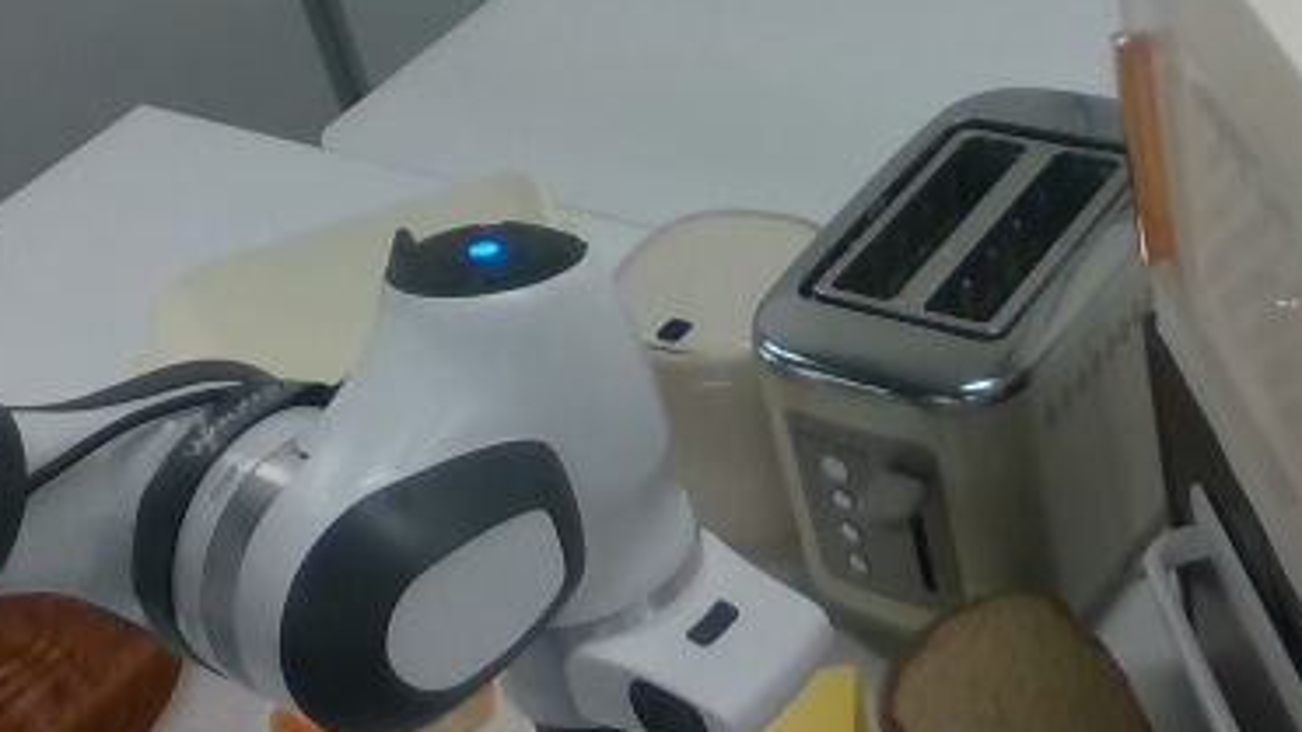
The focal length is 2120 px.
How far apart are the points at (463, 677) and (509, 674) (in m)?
0.094
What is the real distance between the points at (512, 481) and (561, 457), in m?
0.028
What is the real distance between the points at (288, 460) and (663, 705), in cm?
15.7
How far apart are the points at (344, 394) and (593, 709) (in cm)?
15.2
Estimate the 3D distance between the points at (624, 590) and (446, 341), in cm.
11.8
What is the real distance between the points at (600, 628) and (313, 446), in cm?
12.7
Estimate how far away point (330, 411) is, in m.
0.688
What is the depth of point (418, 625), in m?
0.658
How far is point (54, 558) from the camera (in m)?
0.710
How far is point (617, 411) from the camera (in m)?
0.715
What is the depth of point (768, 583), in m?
0.761
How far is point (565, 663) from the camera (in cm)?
74.3
